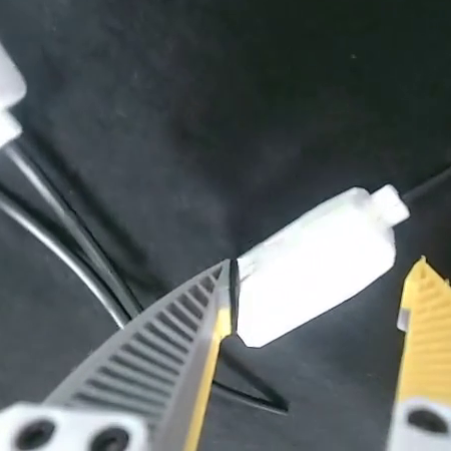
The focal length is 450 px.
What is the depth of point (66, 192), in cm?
13.7
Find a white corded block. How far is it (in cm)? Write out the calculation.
Location: (314, 265)
Opposite edges: (239, 310), (405, 207)
Size in pixels = sqrt((405 - 239)**2 + (310 - 207)**2) = 195 px
Actual size ~ 5.6 cm
Distance = focal length * actual size / size in pixels = 450 * 5.6 / 195 = 12.9 cm
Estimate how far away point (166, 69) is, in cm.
12.2
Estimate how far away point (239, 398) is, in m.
0.17
